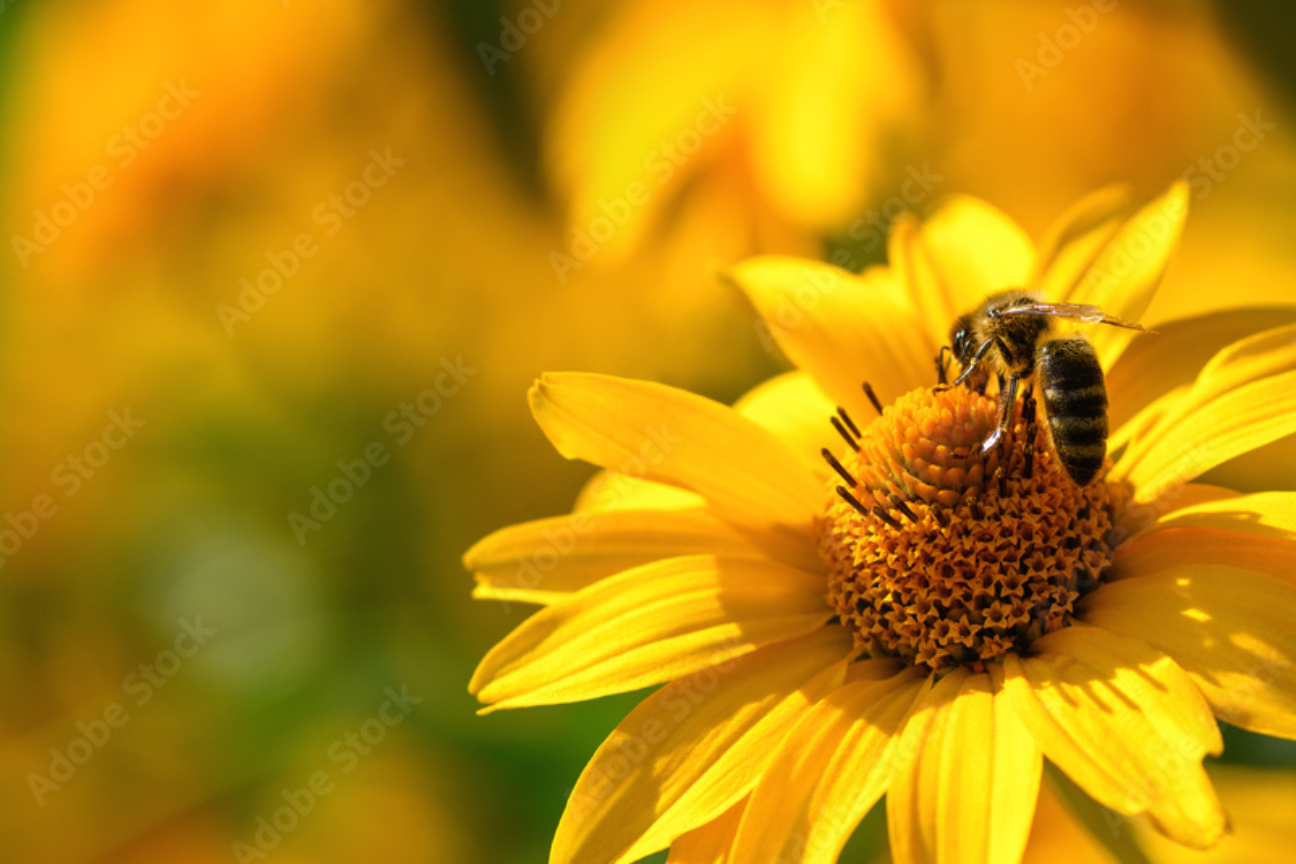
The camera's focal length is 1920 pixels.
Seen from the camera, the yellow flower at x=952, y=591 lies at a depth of 11.5 centimeters.
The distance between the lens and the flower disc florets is 11.6 centimeters.
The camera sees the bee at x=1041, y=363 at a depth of 11.2 centimeters.
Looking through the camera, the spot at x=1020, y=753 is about 10.2 centimeters away.
